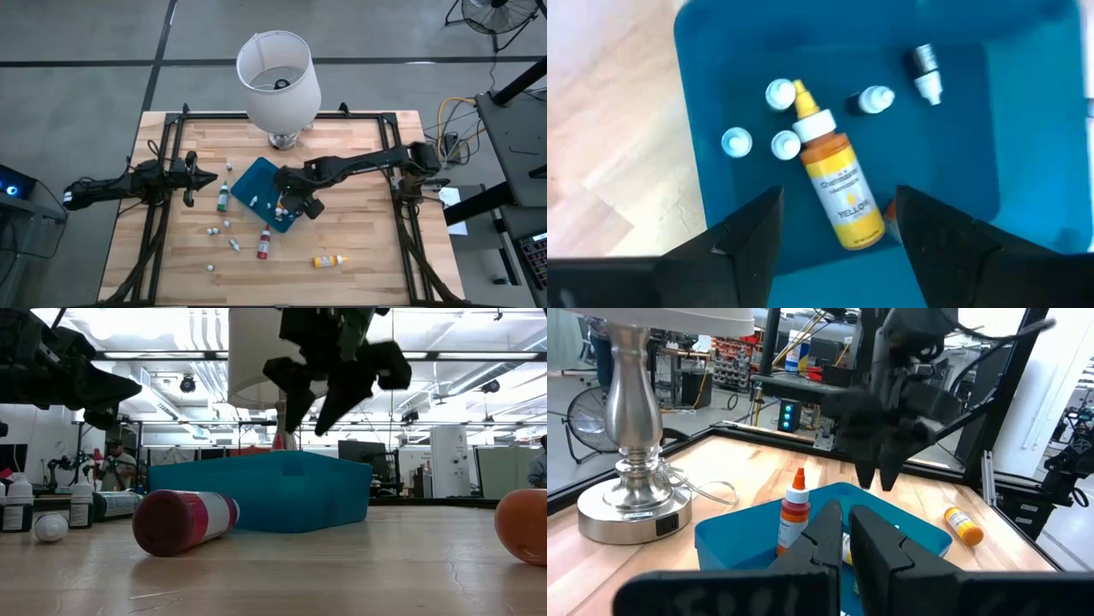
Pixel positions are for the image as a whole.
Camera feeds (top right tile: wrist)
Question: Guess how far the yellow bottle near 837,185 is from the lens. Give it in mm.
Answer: ~185 mm.

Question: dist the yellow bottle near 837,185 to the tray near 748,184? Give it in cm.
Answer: ~7 cm.

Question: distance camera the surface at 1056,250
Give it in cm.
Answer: ~21 cm.

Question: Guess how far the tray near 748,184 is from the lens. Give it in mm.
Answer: ~204 mm.

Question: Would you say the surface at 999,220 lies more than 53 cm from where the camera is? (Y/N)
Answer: N.

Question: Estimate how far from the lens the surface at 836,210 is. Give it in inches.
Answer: ~7 in.

